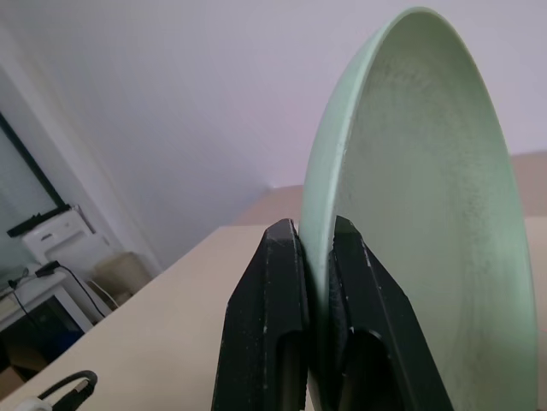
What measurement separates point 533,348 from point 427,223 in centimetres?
8.4

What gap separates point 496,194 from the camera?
0.631 feet

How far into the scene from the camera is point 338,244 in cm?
7.1

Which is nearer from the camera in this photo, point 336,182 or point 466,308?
point 336,182

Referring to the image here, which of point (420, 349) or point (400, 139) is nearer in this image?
point (420, 349)

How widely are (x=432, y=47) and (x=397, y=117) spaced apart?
0.102 feet

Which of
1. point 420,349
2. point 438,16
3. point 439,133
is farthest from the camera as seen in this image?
point 439,133

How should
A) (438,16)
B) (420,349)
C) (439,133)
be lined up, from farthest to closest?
(439,133) > (438,16) > (420,349)

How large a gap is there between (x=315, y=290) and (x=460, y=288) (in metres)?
0.15

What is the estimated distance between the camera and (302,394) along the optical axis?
0.06m

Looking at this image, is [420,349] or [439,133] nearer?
[420,349]

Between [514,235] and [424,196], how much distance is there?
74mm

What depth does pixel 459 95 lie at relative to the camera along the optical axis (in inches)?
6.51

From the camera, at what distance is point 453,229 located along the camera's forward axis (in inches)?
7.17

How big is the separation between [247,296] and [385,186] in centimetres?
9.0

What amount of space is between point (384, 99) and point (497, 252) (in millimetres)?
125

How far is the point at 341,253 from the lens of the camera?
0.07 meters

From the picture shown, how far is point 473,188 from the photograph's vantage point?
190 millimetres

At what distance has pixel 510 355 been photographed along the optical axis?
0.17m

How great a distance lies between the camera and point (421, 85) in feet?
0.48

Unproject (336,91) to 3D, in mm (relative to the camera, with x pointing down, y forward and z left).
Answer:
(-29, 86, -17)

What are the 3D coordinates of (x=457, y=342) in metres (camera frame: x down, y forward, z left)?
(0.069, 0.169, -0.096)

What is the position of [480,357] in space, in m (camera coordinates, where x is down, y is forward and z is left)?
(0.078, 0.170, -0.108)
